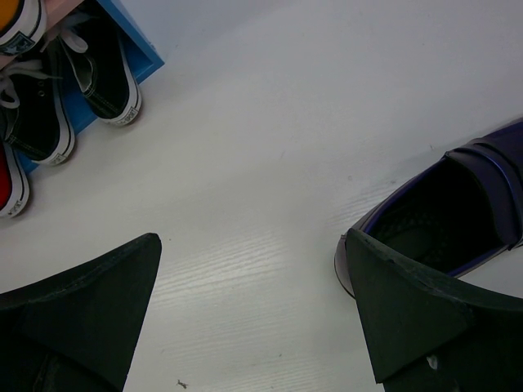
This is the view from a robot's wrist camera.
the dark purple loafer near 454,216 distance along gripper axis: 9.6 cm
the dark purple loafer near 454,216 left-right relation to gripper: right
